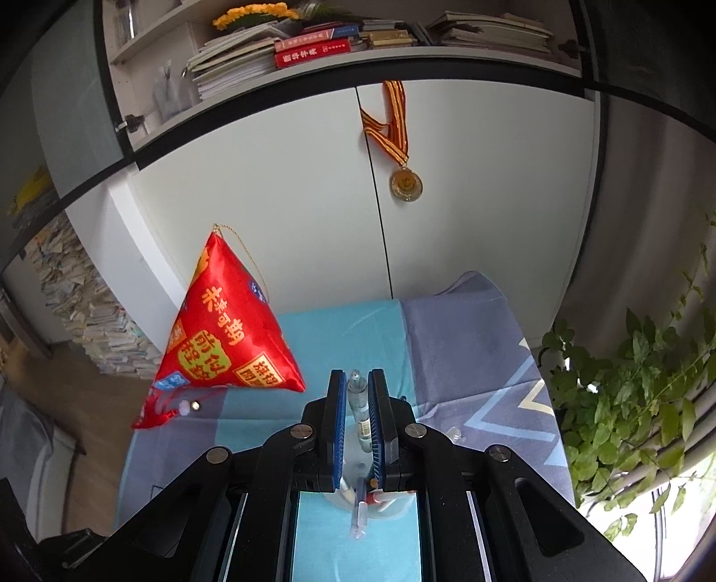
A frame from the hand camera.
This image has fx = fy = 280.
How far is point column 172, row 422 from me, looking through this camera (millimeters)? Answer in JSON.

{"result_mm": 314}

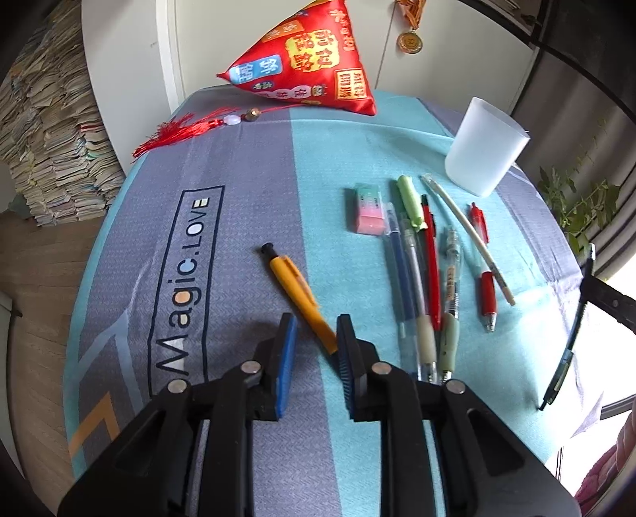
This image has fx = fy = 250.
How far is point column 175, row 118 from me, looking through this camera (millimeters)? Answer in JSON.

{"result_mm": 253}

